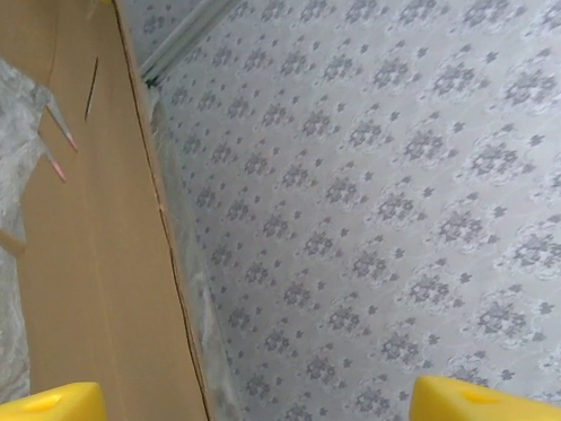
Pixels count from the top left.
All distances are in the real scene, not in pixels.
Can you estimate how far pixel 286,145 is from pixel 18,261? 425mm
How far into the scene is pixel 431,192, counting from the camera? 579mm
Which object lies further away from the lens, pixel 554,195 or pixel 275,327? pixel 275,327
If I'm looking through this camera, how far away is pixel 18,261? 527mm
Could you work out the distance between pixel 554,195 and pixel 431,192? 133mm
